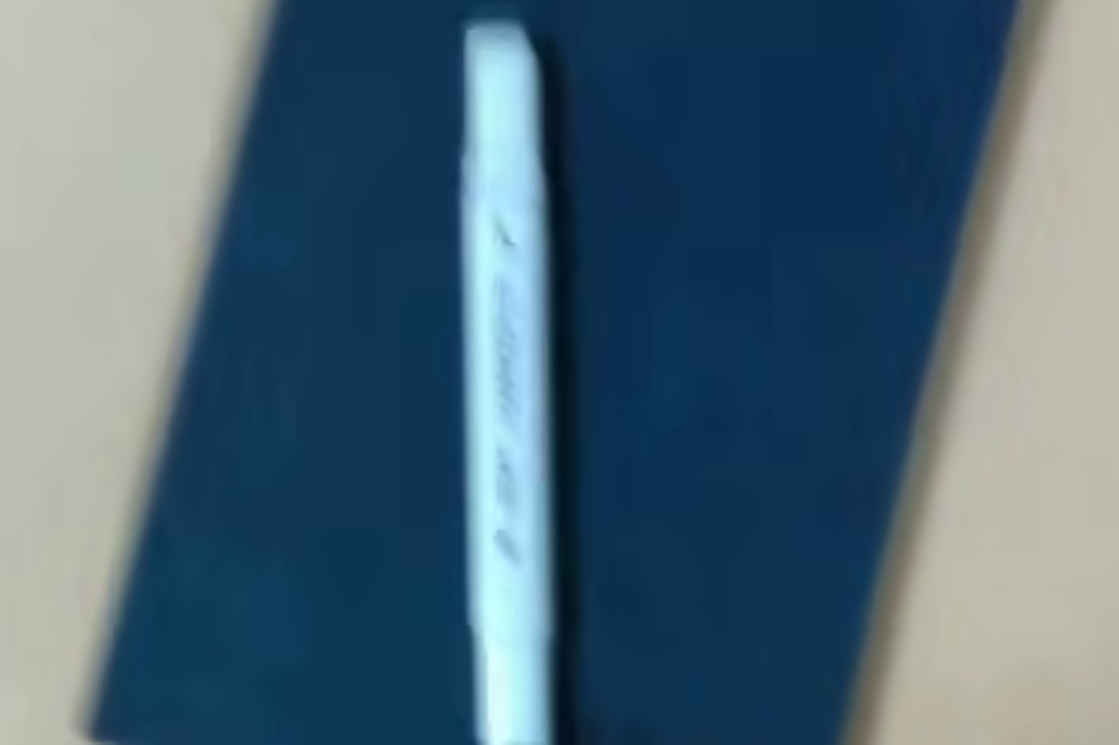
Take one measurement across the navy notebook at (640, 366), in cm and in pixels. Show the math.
Physical size ~ 14.4 cm
Endpoints: (212, 260), (906, 433)
Apparent size = sqrt((906 - 212)**2 + (433 - 260)**2) = 715 px
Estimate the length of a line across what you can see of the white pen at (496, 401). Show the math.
Physical size ~ 1.6 cm
Endpoints: (468, 402), (549, 401)
Apparent size = sqrt((549 - 468)**2 + (402 - 401)**2) = 81 px
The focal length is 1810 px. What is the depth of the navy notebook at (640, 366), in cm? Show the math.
Depth = focal length * physical size / apparent size = 1810 * 14.4 / 715 = 36.5 cm
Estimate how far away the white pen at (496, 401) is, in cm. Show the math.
Depth = focal length * physical size / apparent size = 1810 * 1.6 / 81 = 35.8 cm
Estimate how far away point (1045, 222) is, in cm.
37.0
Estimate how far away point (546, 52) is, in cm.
36.7
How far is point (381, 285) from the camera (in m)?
0.37
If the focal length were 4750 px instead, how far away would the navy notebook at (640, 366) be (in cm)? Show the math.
Depth = focal length * physical size / apparent size = 4750 * 14.4 / 715 = 95.7 cm
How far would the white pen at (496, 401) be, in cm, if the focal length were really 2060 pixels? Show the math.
Depth = focal length * physical size / apparent size = 2060 * 1.6 / 81 = 40.7 cm
